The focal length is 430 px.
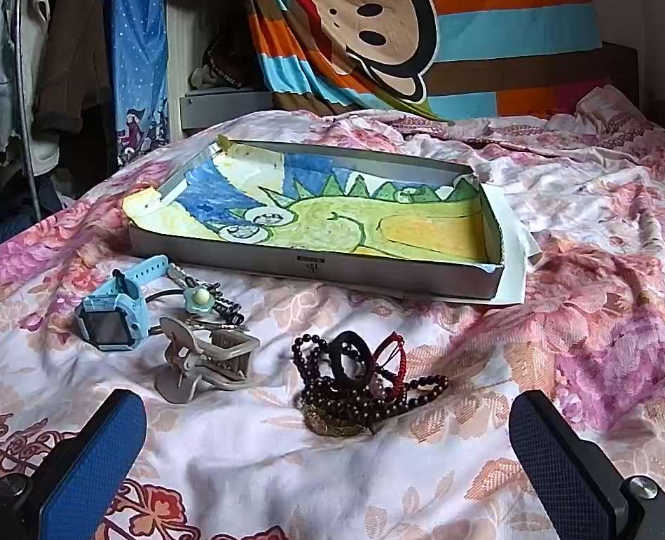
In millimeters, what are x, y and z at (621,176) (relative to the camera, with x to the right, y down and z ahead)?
(667, -216, 815)

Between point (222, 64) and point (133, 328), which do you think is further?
point (222, 64)

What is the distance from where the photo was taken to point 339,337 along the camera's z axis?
30.2 centimetres

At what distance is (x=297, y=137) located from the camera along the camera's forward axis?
693mm

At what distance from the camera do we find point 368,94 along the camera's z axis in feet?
4.96

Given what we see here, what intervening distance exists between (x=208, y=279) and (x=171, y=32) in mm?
1413

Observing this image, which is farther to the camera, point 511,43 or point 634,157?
point 511,43

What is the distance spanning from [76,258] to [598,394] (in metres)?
0.44

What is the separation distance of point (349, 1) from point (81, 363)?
170.5 centimetres

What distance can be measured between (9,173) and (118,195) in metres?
1.02

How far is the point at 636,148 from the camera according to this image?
1.10 metres

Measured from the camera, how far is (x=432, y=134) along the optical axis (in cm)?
127.6

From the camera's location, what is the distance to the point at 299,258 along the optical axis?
355 mm

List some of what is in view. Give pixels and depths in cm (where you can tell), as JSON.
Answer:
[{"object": "blue watch", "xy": [114, 313], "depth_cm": 26.7}, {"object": "untouched bead bracelets", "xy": [363, 383]}, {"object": "bed", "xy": [636, 288], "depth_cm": 30.3}, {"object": "taupe hair clip", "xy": [202, 358], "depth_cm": 23.7}]

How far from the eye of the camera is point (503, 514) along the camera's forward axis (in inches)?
6.34

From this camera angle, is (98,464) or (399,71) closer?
(98,464)

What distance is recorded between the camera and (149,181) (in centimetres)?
57.5

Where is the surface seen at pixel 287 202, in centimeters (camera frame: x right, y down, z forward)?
(-5.1, -7.8, 49.0)
